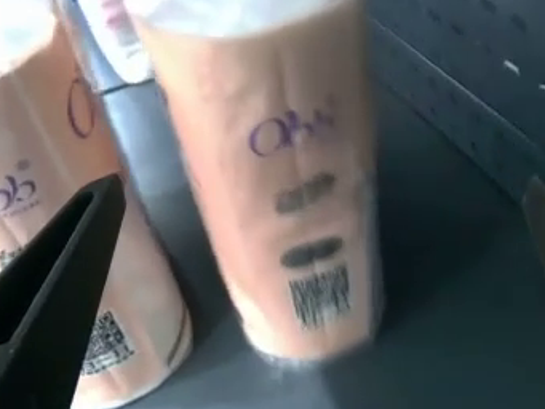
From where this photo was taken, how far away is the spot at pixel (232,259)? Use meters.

Roughly 0.216 meters.

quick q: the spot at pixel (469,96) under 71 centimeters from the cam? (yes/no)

Yes.

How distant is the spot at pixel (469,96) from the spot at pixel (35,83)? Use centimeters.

It's about 26.8 centimeters.

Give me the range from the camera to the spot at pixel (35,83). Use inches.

It's roughly 6.3 inches from the lens.

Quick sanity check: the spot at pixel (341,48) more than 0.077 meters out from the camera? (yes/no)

Yes.

